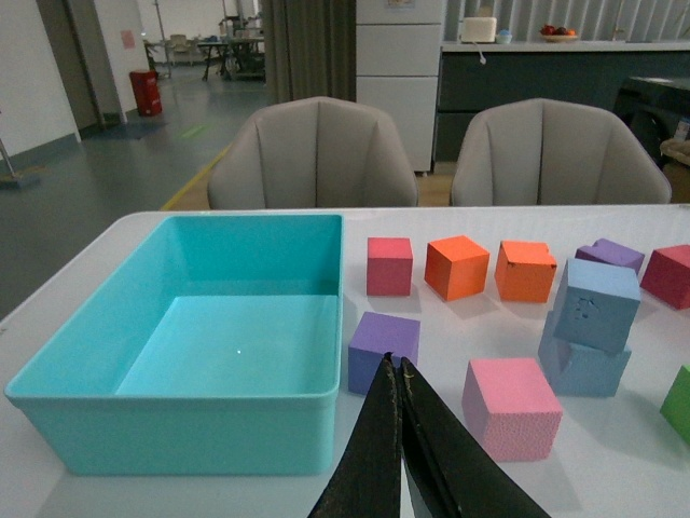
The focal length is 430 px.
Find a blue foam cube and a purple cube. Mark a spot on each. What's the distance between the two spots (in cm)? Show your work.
Blue foam cube: at (597, 296), depth ≈ 37.5 cm
Purple cube: at (607, 253), depth ≈ 55.7 cm
Offset in the image plane ≈ 12.8 cm
Depth offset = 55.7 − 37.5 = 18.2 cm
Distance = √(offset in the image plane² + depth offset²) = √(12.8² + 18.2²) = 22.3 cm
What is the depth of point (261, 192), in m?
1.068
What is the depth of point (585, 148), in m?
1.006
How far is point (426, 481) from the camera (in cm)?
7.2
